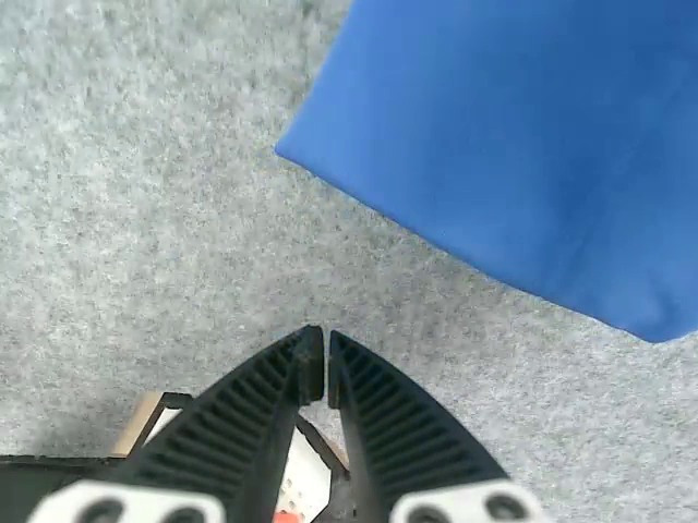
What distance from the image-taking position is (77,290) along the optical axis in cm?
22.7

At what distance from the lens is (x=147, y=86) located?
7.30 inches

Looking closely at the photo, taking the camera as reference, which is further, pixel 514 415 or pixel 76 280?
pixel 514 415

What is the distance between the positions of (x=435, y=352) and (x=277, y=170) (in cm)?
11.3

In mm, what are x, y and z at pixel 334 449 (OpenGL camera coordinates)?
(-14, -102, -269)

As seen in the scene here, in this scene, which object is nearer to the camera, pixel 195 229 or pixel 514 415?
pixel 195 229

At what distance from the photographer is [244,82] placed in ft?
0.603

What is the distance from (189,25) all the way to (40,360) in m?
0.180

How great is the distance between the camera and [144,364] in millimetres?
245

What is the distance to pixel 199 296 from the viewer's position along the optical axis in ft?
0.743

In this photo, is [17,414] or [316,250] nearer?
[316,250]

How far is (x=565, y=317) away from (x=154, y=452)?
7.53 inches

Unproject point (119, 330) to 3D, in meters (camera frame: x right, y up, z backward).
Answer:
(-0.115, -0.033, -0.236)

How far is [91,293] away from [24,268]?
0.030m

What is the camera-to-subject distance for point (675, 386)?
242 mm

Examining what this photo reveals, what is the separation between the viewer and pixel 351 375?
0.115 m

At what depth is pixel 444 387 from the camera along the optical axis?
246mm
